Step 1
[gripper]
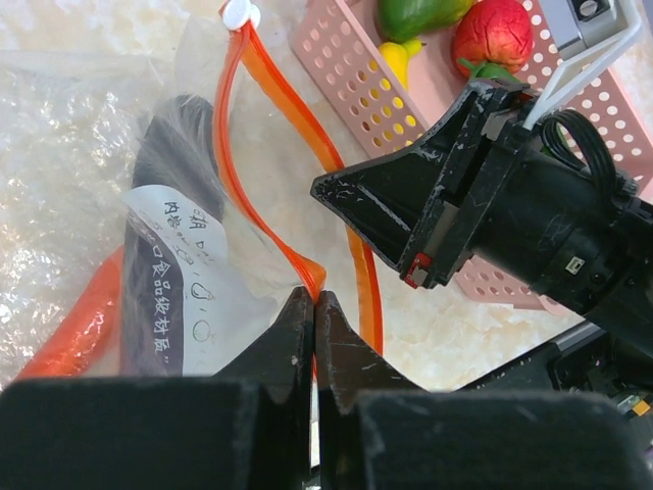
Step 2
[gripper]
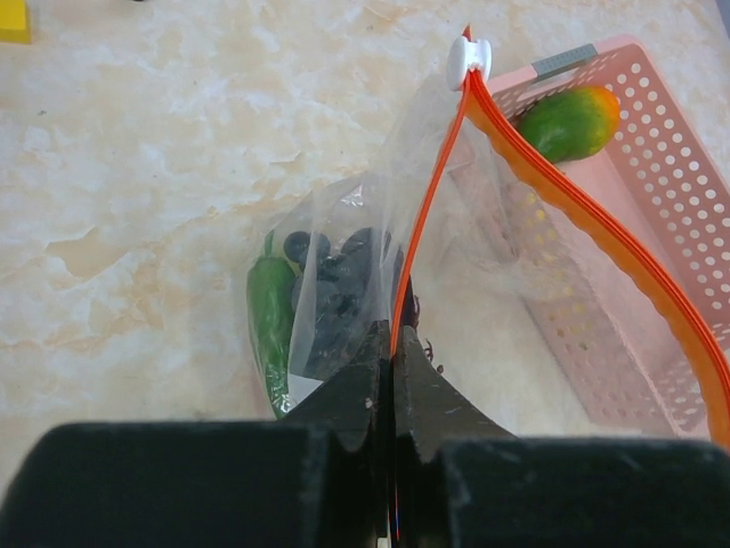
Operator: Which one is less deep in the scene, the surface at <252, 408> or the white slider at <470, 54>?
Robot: the white slider at <470, 54>
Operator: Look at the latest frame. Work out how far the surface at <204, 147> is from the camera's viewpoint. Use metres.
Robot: 0.352 meters
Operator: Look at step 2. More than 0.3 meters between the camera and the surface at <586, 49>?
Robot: yep
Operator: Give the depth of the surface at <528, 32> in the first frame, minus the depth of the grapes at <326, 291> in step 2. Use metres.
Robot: 0.099 meters
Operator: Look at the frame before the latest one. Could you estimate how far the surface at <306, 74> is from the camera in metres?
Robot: 0.352 meters
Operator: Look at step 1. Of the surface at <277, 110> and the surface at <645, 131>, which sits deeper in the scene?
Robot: the surface at <645, 131>
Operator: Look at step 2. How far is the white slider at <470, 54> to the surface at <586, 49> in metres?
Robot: 0.321 meters
